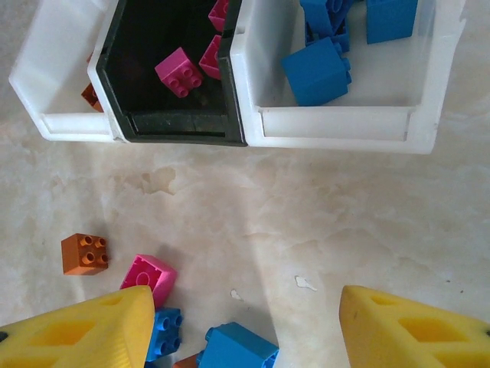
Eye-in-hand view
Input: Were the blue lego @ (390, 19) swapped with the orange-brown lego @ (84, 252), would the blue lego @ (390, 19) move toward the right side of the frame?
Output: No
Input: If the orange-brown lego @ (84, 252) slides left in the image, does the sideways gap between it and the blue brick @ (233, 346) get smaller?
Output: No
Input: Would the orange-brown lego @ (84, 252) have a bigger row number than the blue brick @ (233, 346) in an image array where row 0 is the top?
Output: No
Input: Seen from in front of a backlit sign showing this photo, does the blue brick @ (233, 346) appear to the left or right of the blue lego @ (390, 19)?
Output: Left
